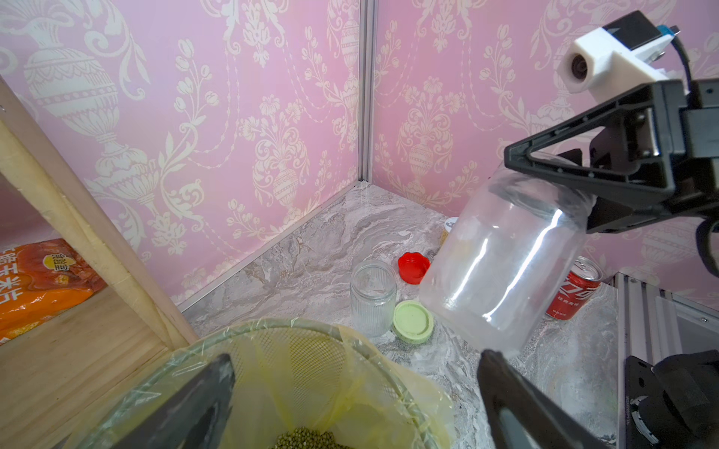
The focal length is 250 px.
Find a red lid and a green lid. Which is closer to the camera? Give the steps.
Red lid: at (413, 268), depth ≈ 58.2 cm
Green lid: at (413, 320), depth ≈ 49.5 cm
Compare the depths: 49.5 < 58.2
Answer: green lid
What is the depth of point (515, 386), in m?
0.075
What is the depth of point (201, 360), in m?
0.198
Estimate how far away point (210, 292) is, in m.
0.559
